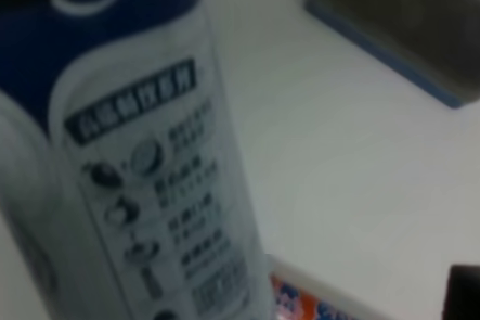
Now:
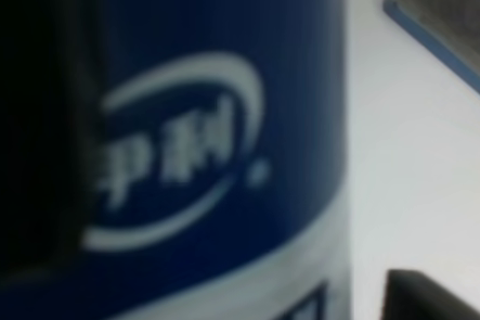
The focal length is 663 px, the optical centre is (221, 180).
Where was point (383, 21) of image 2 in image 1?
[305, 17]
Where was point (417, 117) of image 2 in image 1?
[343, 93]
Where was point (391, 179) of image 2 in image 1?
[326, 147]
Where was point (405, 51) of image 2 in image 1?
[327, 39]
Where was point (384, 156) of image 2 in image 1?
[318, 128]
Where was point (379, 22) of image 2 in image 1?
[302, 17]
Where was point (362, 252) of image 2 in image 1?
[308, 210]
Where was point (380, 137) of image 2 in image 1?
[313, 112]
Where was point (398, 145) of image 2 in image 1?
[329, 118]
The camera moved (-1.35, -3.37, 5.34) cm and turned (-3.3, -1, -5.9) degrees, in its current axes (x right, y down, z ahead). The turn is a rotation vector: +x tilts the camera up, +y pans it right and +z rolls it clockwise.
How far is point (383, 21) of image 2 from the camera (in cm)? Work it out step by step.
Match in image 1: (305, 17)
Lens distortion: small
Without the rotation = (305, 17) rotated by (3.3, 1, 5.9) degrees = (337, -14)
Shift in x = 337 - 383 = -46 px
Pixels from centre = 337 - 221 = 116 px
Depth = (focal length * move right - pixels from centre * move ahead) / shift = (663 * (-1.35) - 116 * 5.34) / (-46) = (-895.05 - 619.44) / (-46) = -1514.49 / (-46) = 32.9 cm
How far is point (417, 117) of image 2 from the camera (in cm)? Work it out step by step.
Match in image 1: (343, 93)
Lens distortion: small
Without the rotation = (343, 93) rotated by (3.3, 1, 5.9) degrees = (367, 67)
Shift in x = 367 - 417 = -50 px
Pixels from centre = 367 - 221 = 146 px
Depth = (focal length * move right - pixels from centre * move ahead) / shift = (663 * (-1.35) - 146 * 5.34) / (-50) = (-895.05 - 779.64) / (-50) = -1674.69 / (-50) = 33.5 cm
